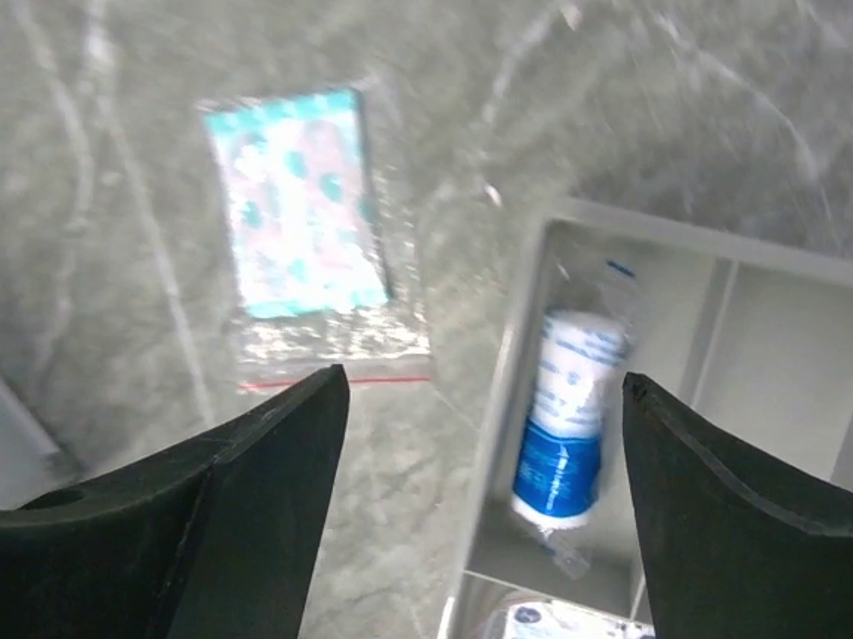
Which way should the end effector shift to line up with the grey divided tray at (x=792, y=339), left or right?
right

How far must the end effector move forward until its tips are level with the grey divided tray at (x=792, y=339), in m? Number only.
0.070

